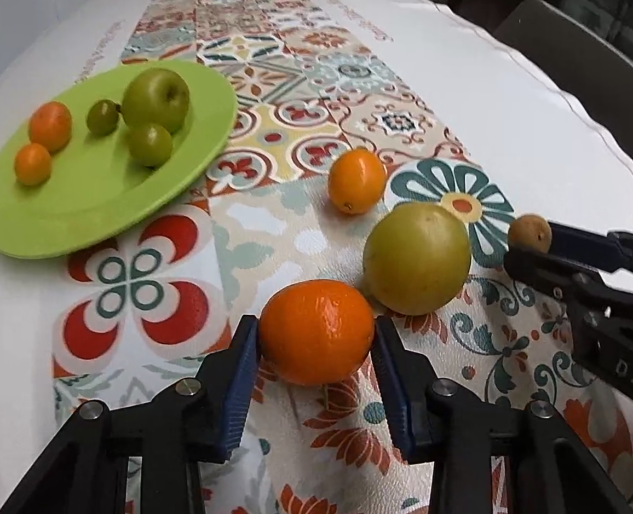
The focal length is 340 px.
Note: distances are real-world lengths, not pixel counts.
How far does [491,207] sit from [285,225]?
13.5 centimetres

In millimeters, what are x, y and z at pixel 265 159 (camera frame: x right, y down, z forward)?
(-33, -62, 208)

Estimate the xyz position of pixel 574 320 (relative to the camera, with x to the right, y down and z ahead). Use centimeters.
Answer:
(9.6, 2.5, 9.8)

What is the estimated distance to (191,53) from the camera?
11.88 inches

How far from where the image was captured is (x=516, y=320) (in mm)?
156

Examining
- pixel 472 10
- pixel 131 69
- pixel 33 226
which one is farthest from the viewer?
pixel 472 10

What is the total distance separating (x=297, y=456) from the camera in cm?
11.9

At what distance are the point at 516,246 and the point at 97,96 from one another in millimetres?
341

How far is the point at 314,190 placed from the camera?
0.20m

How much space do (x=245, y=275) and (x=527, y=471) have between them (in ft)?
0.47

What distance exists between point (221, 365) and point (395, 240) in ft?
0.26

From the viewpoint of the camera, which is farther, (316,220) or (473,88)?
(473,88)

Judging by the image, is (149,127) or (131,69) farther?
(131,69)

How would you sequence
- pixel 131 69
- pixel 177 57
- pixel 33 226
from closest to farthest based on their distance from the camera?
1. pixel 33 226
2. pixel 131 69
3. pixel 177 57

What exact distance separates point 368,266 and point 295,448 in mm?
82

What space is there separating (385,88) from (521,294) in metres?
0.21

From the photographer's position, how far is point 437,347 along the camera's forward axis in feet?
0.48

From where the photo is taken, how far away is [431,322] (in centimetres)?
15.4

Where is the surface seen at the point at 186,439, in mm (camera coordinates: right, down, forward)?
(-28, 41, 63)

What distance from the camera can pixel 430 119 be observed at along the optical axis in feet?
0.82

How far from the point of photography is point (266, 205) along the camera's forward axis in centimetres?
18.7

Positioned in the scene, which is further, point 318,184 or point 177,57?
point 177,57

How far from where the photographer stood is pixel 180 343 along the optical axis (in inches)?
5.54
